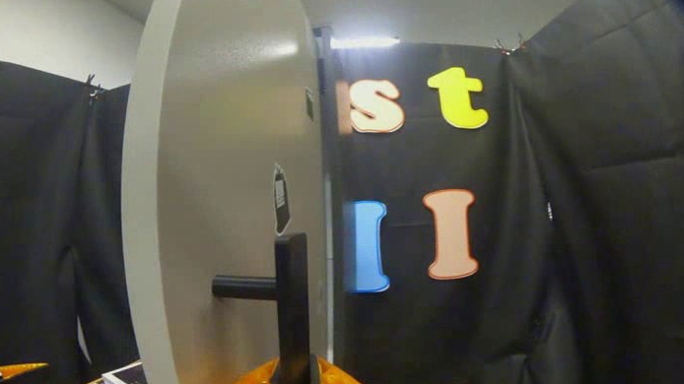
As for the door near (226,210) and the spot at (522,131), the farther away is the spot at (522,131).
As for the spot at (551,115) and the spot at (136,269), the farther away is the spot at (551,115).
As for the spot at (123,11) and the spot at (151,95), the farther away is the spot at (123,11).
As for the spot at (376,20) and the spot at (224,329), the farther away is the spot at (376,20).
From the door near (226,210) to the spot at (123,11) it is 276.6 centimeters.
